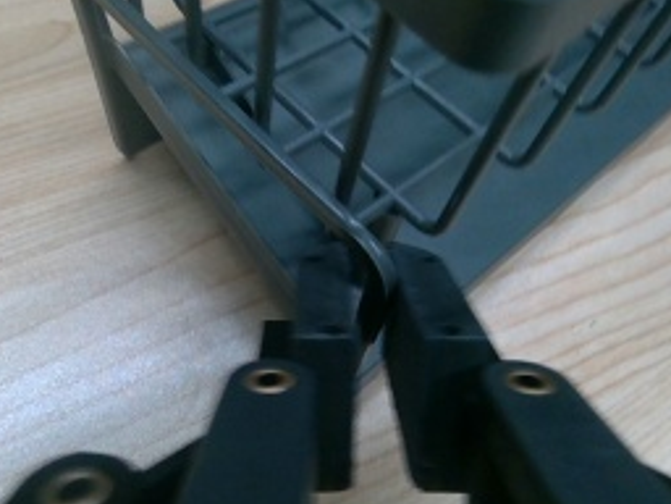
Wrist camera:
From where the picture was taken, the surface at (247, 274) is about 14.7cm away.
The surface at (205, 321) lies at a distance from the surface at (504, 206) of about 8.2cm.
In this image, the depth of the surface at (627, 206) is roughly 17.9cm.
